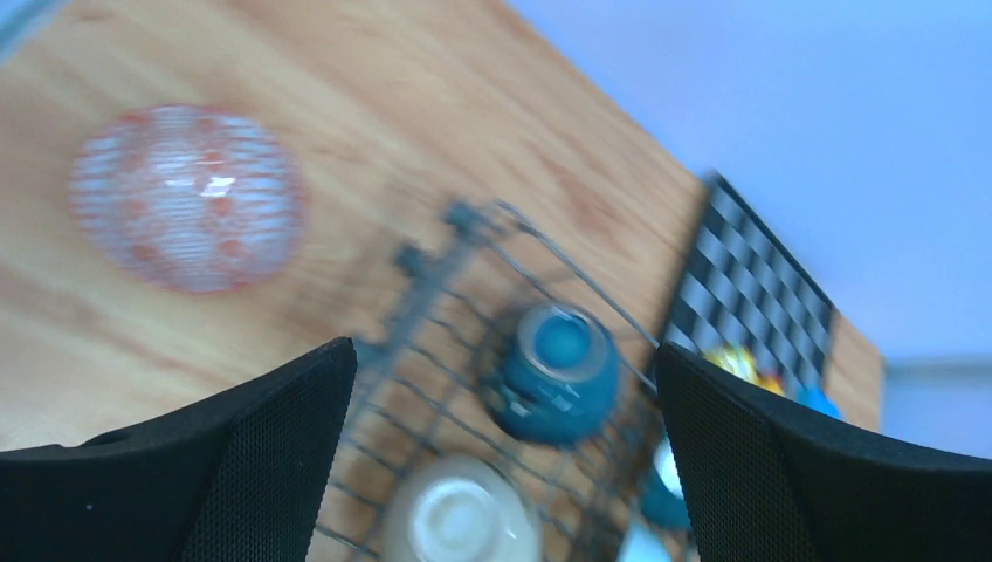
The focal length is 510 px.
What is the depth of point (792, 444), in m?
0.08
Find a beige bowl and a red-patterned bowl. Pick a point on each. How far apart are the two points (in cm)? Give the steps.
Beige bowl: pixel (460, 512), depth ≈ 32.0 cm
Red-patterned bowl: pixel (187, 192), depth ≈ 31.6 cm
Offset in the image plane ≈ 26.6 cm
Depth offset = 32.0 - 31.6 = 0.4 cm
Distance = √(offset in the image plane² + depth offset²) = √(26.6² + 0.4²) = 26.6 cm
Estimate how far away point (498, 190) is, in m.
0.49
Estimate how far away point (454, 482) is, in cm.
32.9
